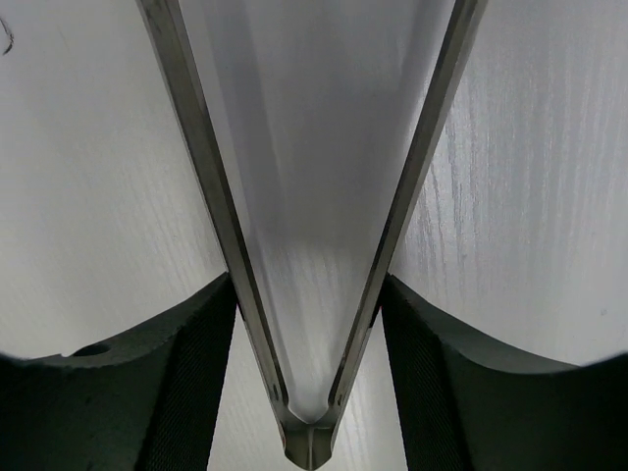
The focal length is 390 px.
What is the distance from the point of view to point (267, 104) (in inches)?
4.93

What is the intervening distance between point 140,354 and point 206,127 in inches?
3.25

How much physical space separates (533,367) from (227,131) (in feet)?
0.361

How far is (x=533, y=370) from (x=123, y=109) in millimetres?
136

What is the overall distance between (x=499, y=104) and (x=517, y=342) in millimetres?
103

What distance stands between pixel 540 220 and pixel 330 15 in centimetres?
10.1

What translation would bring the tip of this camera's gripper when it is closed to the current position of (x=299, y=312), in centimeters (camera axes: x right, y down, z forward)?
(-0.4, 1.5, 1.5)

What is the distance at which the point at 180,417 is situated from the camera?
0.278 ft

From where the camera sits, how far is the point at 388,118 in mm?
125

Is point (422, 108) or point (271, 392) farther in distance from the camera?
point (271, 392)

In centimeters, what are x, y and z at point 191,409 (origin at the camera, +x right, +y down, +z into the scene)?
(-3.0, 4.3, 9.3)

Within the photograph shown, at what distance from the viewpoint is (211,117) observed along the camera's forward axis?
128 millimetres

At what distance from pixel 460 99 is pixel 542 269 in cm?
7.5

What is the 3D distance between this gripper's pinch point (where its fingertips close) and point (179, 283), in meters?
0.055

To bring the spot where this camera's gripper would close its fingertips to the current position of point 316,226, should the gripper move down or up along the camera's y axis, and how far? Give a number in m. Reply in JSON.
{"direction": "up", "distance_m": 0.021}

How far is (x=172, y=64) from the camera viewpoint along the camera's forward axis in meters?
0.121

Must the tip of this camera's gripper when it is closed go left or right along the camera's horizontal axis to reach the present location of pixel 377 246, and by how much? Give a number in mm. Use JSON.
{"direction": "right", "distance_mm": 26}

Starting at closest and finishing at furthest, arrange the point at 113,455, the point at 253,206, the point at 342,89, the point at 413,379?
the point at 113,455 → the point at 413,379 → the point at 342,89 → the point at 253,206

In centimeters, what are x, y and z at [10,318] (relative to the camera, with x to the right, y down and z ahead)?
(-14.0, 3.8, 17.4)

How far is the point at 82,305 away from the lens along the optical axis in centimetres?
16.9

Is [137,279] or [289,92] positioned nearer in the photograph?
[289,92]

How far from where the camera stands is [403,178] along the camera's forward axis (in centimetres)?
13.4

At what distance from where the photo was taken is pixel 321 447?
0.618 feet

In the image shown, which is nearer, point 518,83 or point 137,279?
point 518,83

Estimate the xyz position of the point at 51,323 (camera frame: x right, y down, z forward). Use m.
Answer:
(-0.121, 0.041, 0.174)

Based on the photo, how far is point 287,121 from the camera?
127 millimetres

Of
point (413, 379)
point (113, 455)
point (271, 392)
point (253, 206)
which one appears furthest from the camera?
point (271, 392)
